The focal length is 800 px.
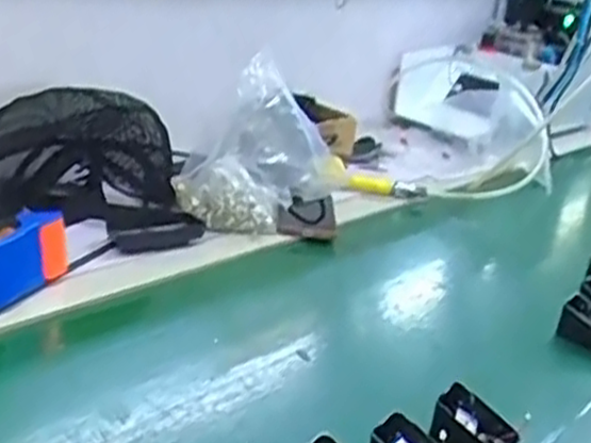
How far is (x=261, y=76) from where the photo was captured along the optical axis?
0.96 m

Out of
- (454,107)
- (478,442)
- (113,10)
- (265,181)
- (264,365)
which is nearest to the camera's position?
(478,442)

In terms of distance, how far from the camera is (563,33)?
1683mm

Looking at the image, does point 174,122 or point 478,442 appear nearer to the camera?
point 478,442

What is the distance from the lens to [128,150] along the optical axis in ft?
3.41

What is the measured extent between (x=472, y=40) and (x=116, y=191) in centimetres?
93.9

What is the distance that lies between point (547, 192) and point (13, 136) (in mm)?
915

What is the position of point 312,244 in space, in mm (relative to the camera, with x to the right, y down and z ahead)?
(22, 29, 1020)

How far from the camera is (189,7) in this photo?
1.80m

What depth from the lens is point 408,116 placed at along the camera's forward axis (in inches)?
65.09

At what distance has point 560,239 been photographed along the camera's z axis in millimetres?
1470

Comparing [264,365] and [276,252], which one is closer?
[264,365]

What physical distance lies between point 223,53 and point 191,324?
0.95m

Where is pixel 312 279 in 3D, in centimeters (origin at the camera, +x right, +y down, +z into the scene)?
(2.2, 7.5, 103.2)

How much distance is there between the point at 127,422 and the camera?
627mm

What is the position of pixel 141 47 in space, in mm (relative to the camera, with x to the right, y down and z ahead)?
(-353, -398, 1835)

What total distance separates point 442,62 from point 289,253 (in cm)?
80.6

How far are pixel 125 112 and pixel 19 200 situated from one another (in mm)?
174

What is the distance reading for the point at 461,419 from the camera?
0.67 metres

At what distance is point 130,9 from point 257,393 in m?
1.31

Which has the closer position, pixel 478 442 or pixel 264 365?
pixel 478 442

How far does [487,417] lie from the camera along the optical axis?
67.1 cm

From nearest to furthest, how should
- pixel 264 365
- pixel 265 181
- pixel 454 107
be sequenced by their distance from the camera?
pixel 264 365 < pixel 265 181 < pixel 454 107
